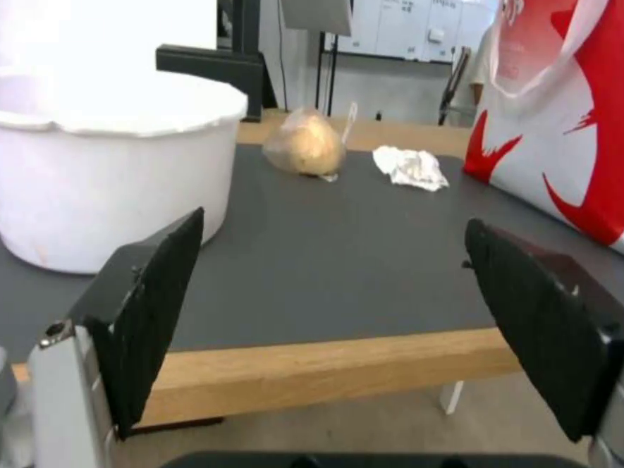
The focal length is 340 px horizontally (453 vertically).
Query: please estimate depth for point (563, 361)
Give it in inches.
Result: 3.3 in.
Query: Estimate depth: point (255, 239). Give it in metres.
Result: 0.316 m.
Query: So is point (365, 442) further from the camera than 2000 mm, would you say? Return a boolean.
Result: False
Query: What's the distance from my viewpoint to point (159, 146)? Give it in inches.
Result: 8.4 in.
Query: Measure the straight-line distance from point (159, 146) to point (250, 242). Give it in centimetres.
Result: 11.5 cm.
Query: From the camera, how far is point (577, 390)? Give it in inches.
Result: 3.2 in.
